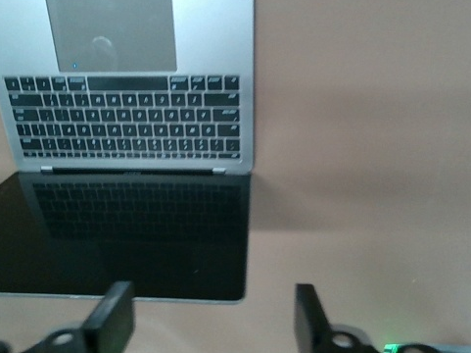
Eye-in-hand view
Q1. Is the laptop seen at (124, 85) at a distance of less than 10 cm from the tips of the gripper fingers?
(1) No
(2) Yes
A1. 1

